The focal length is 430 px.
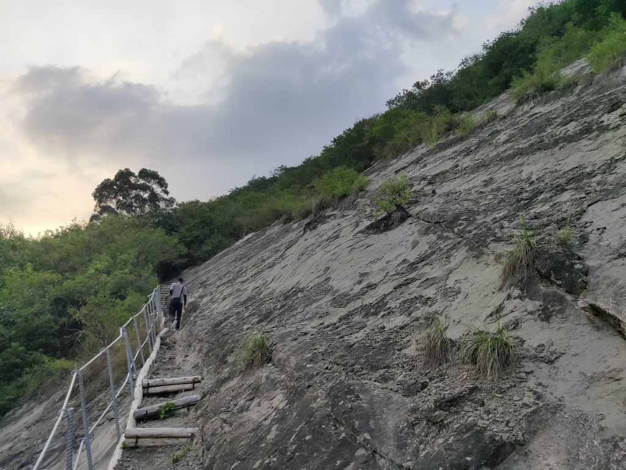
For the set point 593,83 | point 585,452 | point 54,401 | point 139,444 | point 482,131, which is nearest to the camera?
point 585,452

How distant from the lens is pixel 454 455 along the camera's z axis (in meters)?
2.98

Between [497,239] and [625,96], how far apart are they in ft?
10.5

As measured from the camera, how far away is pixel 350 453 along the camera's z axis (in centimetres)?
345

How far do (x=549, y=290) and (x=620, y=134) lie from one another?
296 centimetres

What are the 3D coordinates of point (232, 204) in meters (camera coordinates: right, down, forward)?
(-6.60, -2.48, 34.97)

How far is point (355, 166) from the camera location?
20.7 m

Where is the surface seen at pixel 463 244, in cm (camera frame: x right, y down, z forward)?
(195, 12, 552)

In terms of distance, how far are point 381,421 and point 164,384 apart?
446 centimetres

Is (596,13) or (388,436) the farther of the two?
(596,13)

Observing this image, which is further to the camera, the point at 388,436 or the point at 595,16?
the point at 595,16

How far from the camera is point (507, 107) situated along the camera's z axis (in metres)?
9.77

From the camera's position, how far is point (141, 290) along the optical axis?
65.9 ft

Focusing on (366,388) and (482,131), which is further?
(482,131)

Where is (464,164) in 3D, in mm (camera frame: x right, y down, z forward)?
(2945, -1362, 8289)

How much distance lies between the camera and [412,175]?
992 centimetres

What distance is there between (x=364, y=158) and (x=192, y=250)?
14714mm

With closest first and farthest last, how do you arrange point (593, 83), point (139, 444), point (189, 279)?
point (139, 444) < point (593, 83) < point (189, 279)

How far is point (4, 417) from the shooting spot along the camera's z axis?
14.3 metres

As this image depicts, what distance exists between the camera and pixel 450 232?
6.02 meters

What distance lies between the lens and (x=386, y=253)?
6.81 m

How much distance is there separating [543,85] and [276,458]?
8.62 metres

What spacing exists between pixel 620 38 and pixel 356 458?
8.13m
